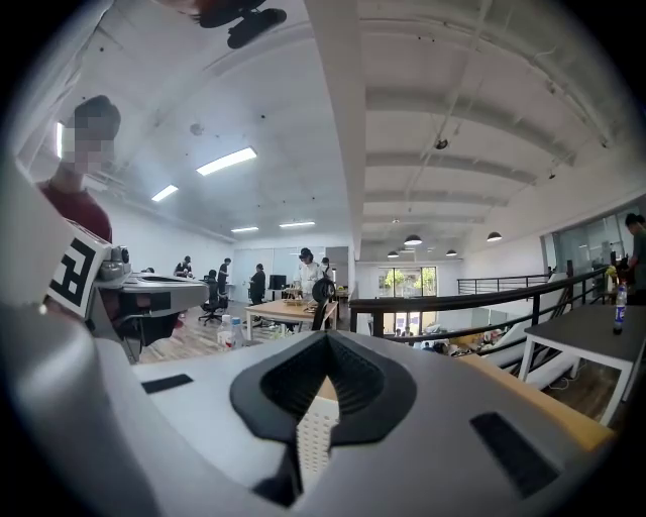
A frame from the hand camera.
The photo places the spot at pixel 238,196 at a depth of 14.1 feet.
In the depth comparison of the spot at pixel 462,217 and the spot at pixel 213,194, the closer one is the spot at pixel 213,194.
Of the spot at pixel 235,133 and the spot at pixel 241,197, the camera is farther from the spot at pixel 241,197.
